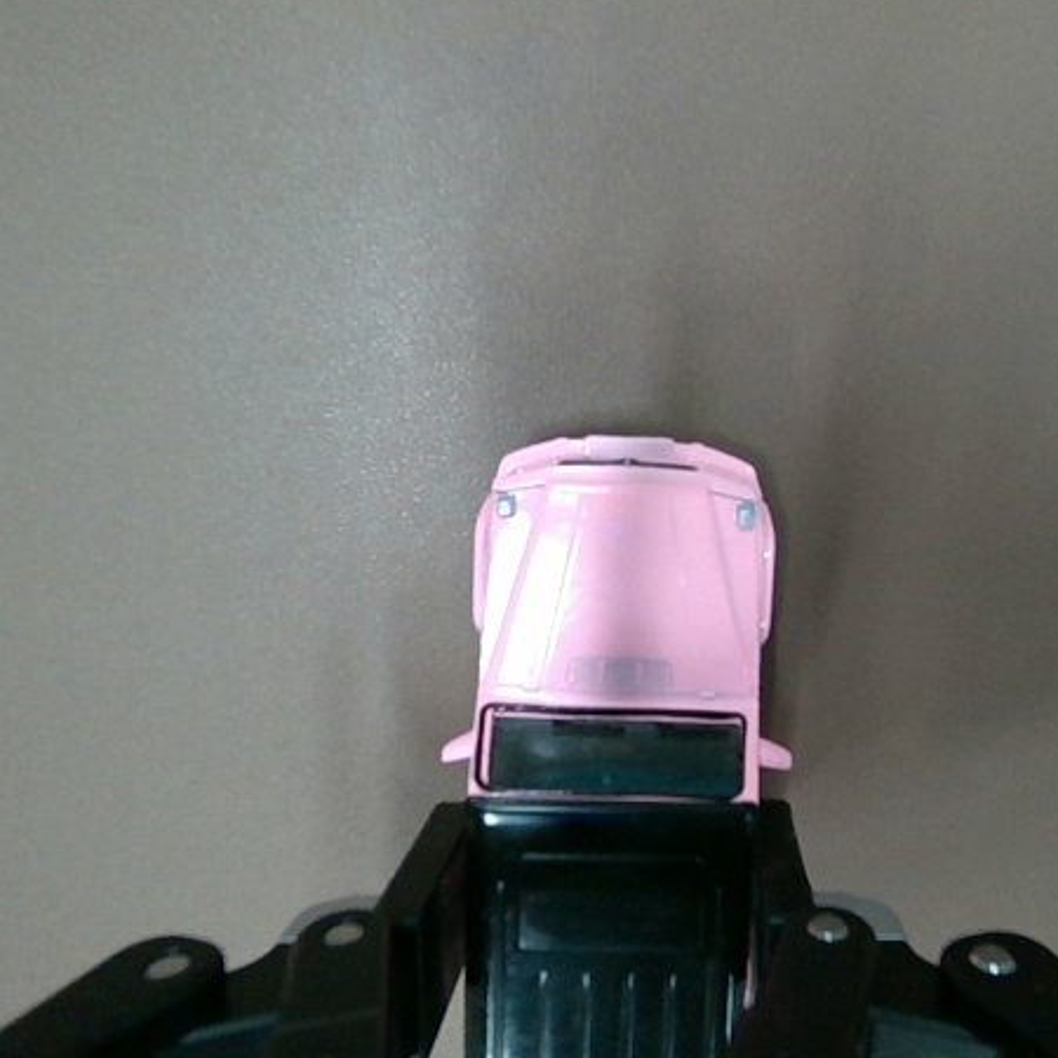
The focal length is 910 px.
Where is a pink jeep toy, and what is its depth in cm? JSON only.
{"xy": [624, 551], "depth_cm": 14.3}
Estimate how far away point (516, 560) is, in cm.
14.6
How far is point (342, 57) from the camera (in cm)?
16.1
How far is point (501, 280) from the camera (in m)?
0.167
